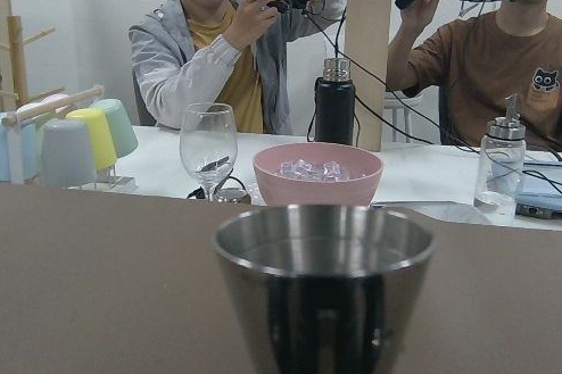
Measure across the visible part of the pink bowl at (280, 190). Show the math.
Actual span ≈ 17.4 cm
Edges: (255, 173), (380, 173)
Apparent span = 380 - 255 = 125 px
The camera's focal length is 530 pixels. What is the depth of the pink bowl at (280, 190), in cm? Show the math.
Depth = focal length · actual span / apparent span = 530 · 17.4 / 125 = 73.8 cm
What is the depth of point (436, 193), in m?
0.929
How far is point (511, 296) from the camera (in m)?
0.430
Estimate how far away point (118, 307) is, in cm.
40.8
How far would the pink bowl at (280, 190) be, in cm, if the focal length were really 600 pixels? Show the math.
Depth = focal length · actual span / apparent span = 600 · 17.4 / 125 = 83.5 cm
